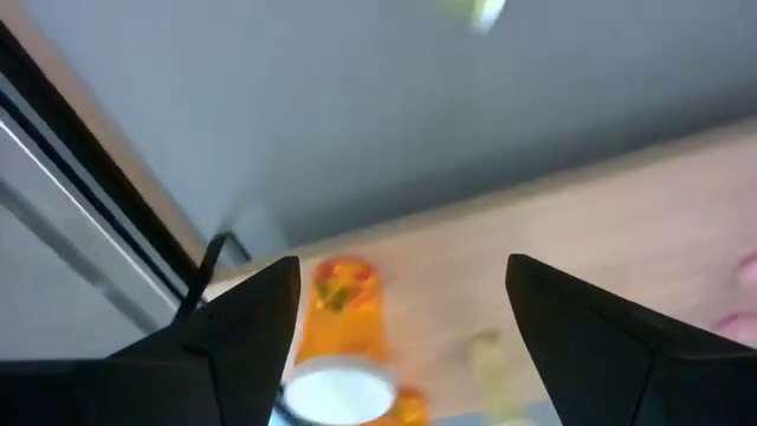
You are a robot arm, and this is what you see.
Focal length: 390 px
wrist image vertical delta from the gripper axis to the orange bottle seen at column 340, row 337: down: 5.7 cm
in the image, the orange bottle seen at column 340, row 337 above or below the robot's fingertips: below
